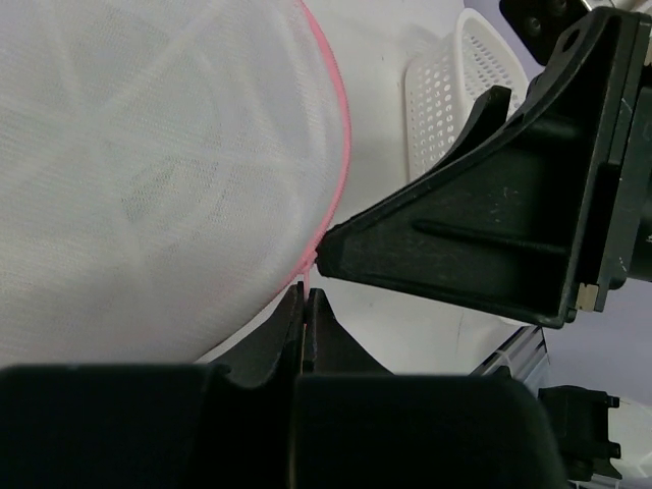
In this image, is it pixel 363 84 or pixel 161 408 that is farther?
pixel 363 84

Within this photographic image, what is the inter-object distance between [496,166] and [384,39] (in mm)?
400

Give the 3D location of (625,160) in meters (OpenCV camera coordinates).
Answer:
(0.094, -0.027, 0.124)

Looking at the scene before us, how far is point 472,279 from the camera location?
136 mm

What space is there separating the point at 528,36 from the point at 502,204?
0.365 ft

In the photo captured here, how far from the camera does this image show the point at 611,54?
0.121m

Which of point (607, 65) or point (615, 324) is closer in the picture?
point (607, 65)

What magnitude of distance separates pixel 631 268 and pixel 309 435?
0.565 feet

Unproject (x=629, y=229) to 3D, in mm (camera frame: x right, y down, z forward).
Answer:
(99, -6, 128)

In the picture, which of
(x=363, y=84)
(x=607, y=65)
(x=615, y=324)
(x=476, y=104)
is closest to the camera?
(x=607, y=65)

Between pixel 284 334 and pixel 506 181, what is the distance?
9.1cm

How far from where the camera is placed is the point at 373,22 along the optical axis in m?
0.455

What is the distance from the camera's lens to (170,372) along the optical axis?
0.110ft

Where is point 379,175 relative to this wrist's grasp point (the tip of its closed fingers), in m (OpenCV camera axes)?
(0.064, -0.094, 0.276)

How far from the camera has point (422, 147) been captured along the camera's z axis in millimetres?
444

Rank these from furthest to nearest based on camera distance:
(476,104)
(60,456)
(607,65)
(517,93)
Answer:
(517,93) > (476,104) > (607,65) > (60,456)

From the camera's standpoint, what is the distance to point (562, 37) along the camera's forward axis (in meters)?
0.138

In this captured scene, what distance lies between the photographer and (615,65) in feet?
0.392

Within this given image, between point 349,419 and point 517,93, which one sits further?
point 517,93

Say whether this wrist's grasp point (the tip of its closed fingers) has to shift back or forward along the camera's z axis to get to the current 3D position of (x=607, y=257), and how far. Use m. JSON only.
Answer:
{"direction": "back", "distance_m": 0.022}

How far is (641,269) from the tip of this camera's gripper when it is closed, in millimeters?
129

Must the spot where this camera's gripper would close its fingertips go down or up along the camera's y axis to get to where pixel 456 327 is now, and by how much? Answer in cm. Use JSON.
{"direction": "down", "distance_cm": 8.4}

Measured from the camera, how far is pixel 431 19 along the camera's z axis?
1.850ft

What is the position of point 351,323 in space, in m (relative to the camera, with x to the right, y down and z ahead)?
(0.025, 0.070, 0.366)

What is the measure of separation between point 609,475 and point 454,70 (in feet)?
1.391

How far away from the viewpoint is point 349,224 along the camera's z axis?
0.136 metres

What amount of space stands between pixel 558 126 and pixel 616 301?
0.646 meters
